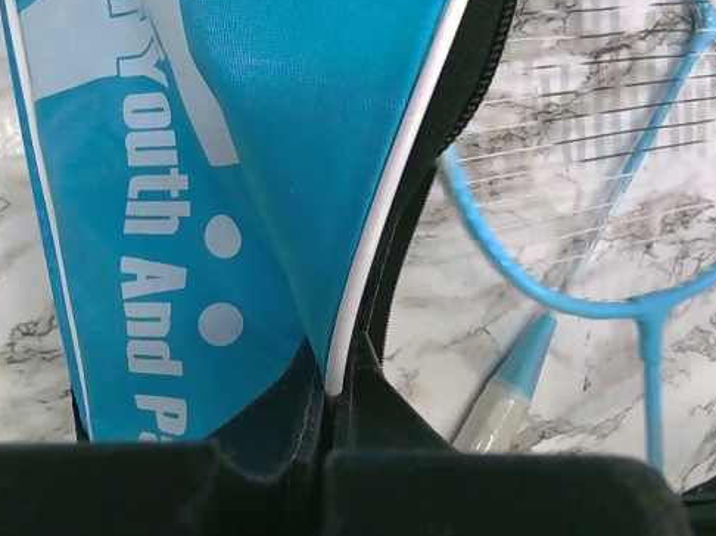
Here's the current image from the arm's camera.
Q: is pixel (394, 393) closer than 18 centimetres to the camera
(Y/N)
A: Y
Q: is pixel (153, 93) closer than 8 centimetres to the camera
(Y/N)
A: N
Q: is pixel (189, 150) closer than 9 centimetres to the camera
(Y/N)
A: N
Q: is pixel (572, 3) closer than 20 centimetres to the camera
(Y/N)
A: N
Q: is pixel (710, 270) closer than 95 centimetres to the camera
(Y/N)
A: Y
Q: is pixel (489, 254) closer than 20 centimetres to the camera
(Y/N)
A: N
